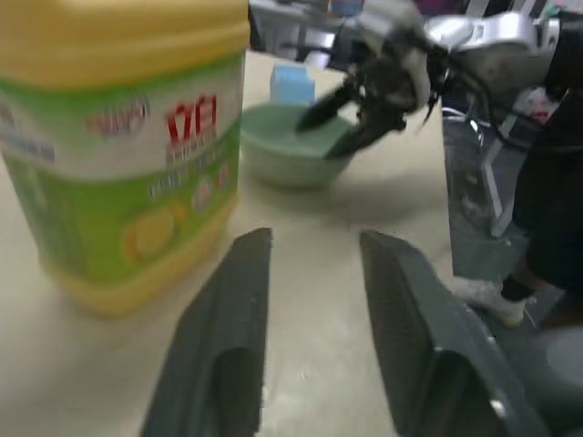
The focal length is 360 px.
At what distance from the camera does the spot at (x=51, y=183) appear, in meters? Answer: Its depth is about 0.153 m.
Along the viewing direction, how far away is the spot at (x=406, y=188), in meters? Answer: It's roughly 0.381 m from the lens.
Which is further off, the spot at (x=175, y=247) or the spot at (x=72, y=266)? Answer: The spot at (x=175, y=247), it's more distant.
